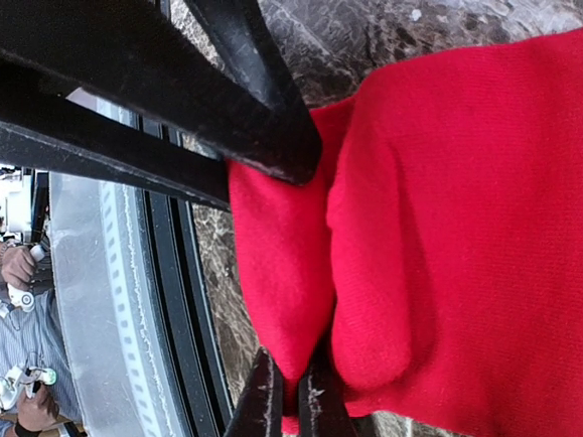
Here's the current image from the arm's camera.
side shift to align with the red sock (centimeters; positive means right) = 2.9
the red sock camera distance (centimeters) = 6.0
